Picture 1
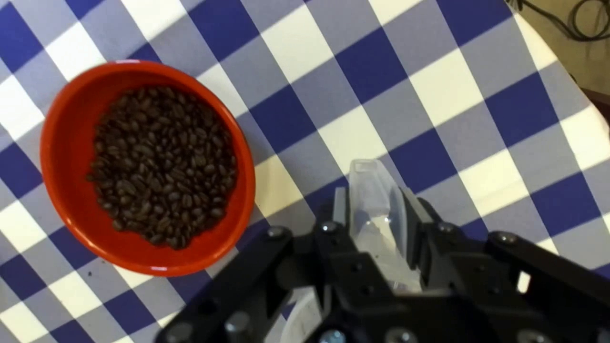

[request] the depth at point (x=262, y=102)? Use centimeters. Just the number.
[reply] 29.6
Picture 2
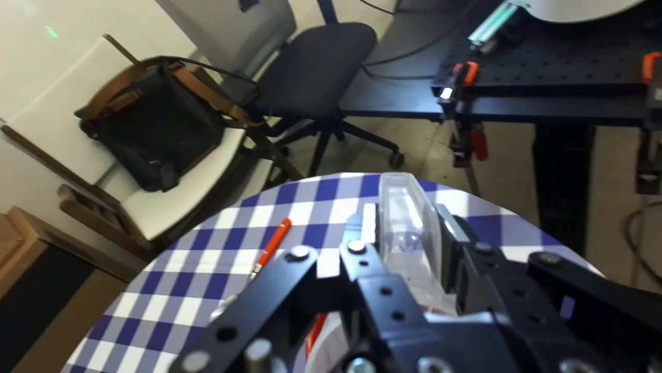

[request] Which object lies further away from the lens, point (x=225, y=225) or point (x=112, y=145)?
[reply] point (x=112, y=145)
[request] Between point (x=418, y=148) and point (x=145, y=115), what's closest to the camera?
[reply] point (x=145, y=115)
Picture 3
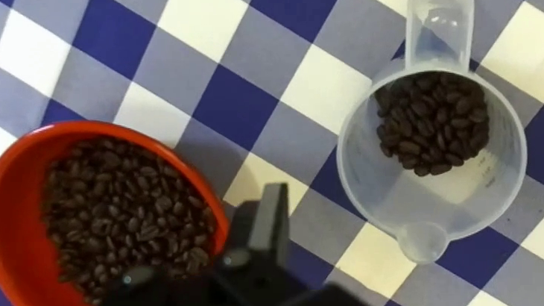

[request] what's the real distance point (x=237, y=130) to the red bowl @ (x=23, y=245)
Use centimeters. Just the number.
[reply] 16.4
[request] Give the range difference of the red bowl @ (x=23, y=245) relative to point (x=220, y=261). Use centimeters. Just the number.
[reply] 27.0
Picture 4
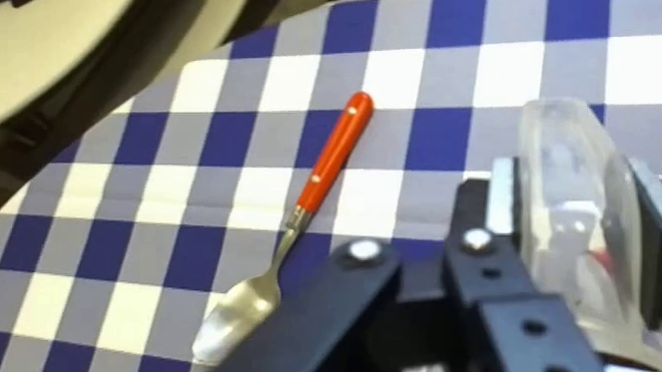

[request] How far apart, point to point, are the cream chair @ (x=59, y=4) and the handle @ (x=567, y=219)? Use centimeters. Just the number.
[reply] 102.1
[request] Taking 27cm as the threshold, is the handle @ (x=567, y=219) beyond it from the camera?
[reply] no
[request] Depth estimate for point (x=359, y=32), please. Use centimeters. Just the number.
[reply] 54.5
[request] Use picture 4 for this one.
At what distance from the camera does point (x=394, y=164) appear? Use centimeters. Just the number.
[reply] 48.9
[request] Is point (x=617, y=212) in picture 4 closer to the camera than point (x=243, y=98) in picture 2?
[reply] yes
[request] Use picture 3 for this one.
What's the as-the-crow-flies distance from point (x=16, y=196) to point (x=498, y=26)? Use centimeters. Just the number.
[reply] 31.4
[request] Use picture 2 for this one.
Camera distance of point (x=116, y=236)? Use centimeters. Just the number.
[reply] 107.6
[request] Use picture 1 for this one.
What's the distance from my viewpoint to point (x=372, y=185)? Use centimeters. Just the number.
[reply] 16.8
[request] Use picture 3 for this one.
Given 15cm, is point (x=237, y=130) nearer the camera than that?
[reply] no
